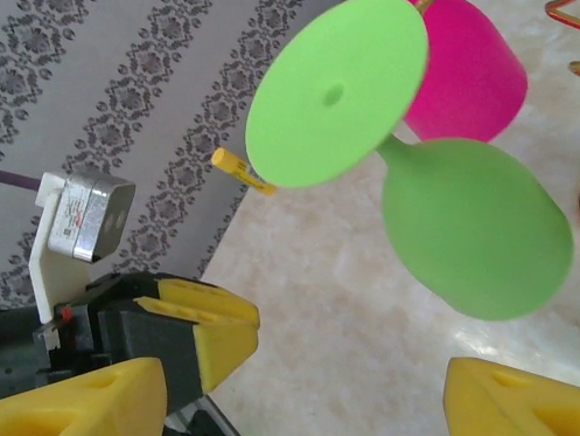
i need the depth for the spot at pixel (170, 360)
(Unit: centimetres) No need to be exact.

22 centimetres

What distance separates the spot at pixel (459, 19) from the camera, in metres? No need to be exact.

0.26 metres

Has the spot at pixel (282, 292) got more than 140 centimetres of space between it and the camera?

no

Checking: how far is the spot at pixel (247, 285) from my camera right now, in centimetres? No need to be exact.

64 centimetres

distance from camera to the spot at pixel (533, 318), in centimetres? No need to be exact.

37 centimetres

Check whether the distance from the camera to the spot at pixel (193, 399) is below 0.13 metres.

no

